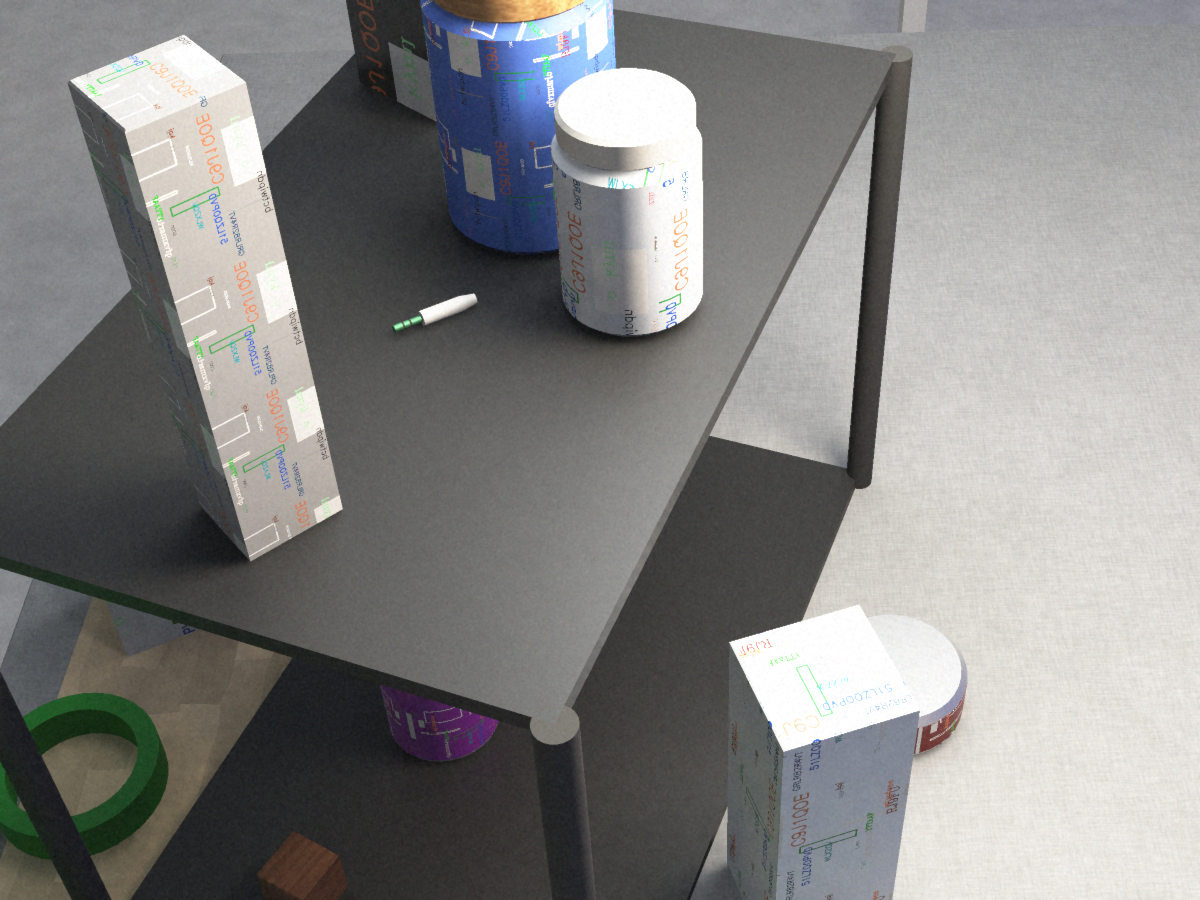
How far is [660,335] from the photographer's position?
722 millimetres

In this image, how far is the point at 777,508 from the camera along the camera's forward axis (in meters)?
1.083

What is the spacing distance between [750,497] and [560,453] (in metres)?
0.439

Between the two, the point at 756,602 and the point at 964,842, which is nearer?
the point at 964,842

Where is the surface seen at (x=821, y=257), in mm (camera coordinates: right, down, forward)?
(176, -153, 1291)

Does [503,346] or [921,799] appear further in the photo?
[921,799]

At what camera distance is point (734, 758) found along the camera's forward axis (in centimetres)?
81.9

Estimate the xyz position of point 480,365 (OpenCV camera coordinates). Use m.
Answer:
(-0.052, -0.037, 0.713)

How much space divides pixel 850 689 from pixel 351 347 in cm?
27.5

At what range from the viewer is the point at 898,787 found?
30.48 inches

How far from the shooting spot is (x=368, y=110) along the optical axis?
0.867 metres

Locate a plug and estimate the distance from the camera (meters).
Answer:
(438,312), 0.732 meters

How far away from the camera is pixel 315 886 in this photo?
860mm

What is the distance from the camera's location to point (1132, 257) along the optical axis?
1272 millimetres

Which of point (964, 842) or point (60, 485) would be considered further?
point (964, 842)

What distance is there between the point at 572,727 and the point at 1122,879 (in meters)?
0.450

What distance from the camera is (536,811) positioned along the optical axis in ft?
3.024

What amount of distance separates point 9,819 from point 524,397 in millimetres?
438

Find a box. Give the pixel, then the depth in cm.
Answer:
(817,761), 73.7 cm
